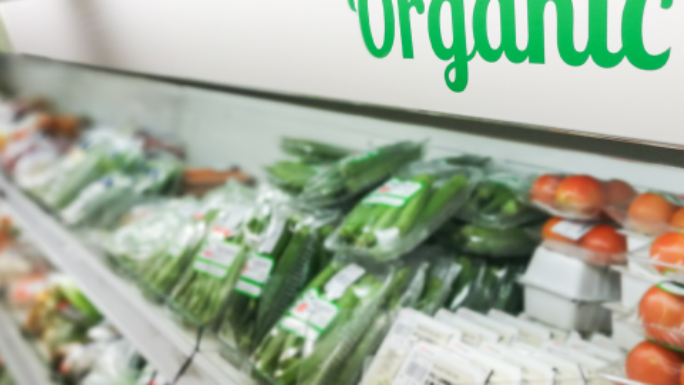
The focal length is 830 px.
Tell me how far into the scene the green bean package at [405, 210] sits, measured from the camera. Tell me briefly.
Estimated at 115.8 centimeters.
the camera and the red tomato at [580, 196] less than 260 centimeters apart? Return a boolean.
true
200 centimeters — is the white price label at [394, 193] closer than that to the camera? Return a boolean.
true
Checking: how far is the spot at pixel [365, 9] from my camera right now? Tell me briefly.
87.4 centimeters.
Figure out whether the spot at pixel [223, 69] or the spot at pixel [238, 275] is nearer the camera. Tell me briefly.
The spot at pixel [223, 69], I think.
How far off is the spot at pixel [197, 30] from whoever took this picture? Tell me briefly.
It's roughly 105.8 centimeters from the lens.
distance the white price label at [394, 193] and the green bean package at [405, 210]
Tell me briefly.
That's roughly 4.6 centimeters.
